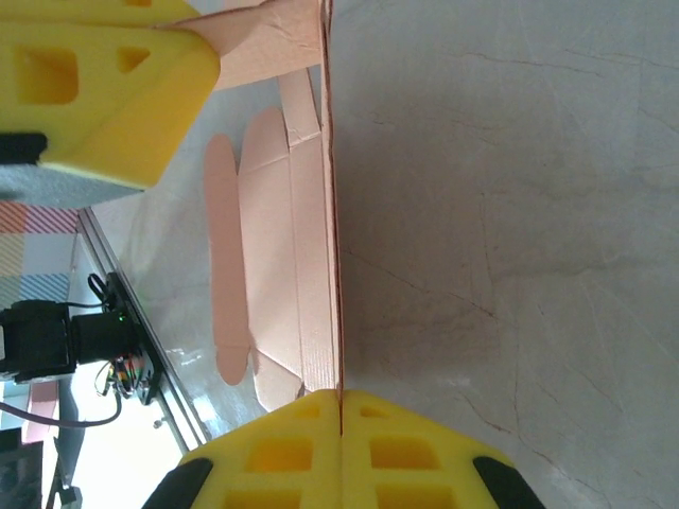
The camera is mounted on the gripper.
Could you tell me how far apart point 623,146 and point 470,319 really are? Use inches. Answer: 3.9
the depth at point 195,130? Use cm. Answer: 41.1
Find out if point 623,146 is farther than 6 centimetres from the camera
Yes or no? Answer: Yes
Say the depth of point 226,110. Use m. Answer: 0.368
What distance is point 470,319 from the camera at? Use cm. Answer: 20.7
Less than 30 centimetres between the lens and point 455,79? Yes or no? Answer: Yes
